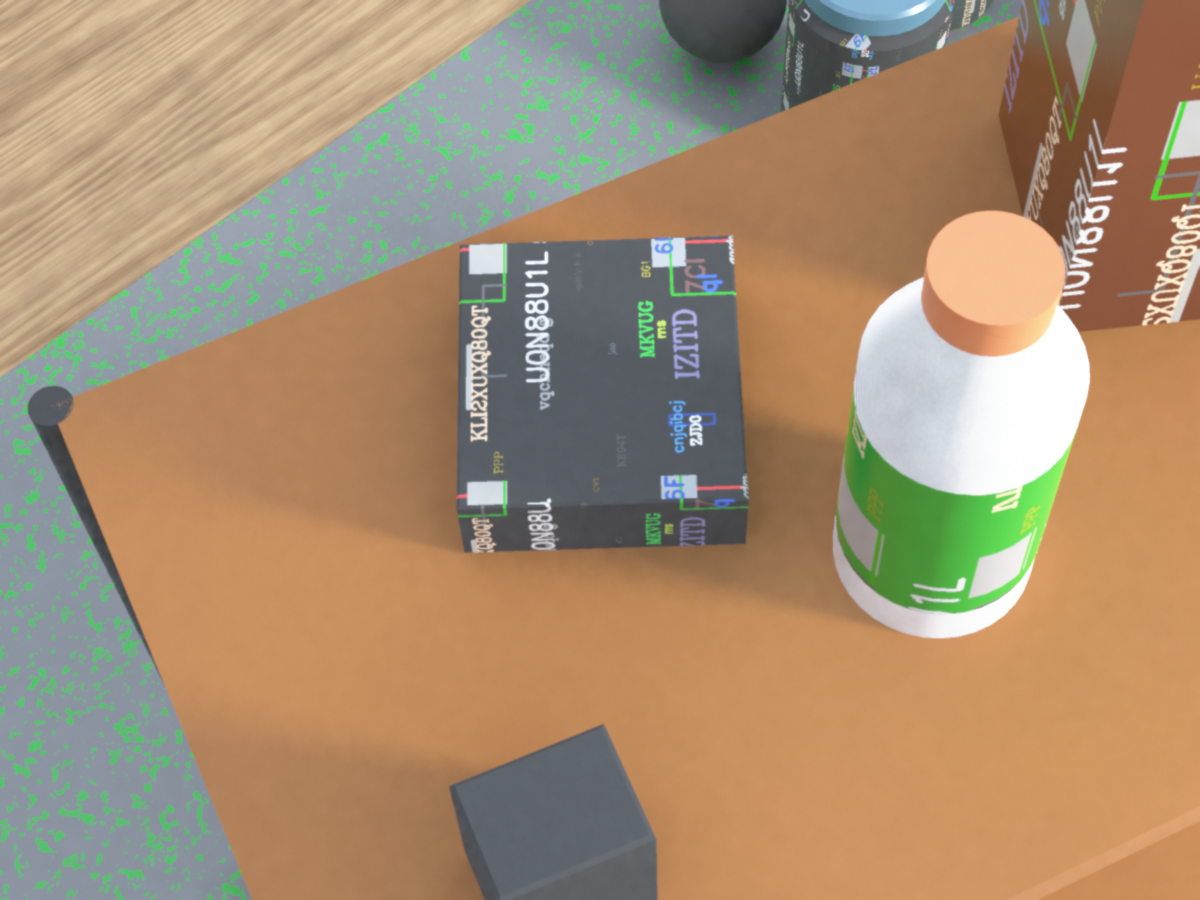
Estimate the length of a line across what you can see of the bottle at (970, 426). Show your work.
True size ≈ 5.3 cm
Edge pixels: (853, 390), (1067, 456)
Size in pixels = √((1067 - 853)² + (456 - 390)²) = 224 px
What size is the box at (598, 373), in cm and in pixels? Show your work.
True size ≈ 8.8 cm
Edge pixels: (594, 240), (604, 547)
Size in pixels = √((604 - 594)² + (547 - 240)²) = 307 px
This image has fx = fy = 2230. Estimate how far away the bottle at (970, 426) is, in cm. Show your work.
Distance = focal length · true size / size in pixels = 2230 · 5.3 / 224 = 52.8 cm
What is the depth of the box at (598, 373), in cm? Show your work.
Distance = focal length · true size / size in pixels = 2230 · 8.8 / 307 = 63.9 cm
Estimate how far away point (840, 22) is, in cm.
103.8
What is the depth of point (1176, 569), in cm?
60.1
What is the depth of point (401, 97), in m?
1.175
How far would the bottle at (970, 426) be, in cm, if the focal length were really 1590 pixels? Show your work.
Distance = focal length · true size / size in pixels = 1590 · 5.3 / 224 = 37.6 cm
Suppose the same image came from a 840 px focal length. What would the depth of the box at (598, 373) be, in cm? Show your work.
Distance = focal length · true size / size in pixels = 840 · 8.8 / 307 = 24.1 cm
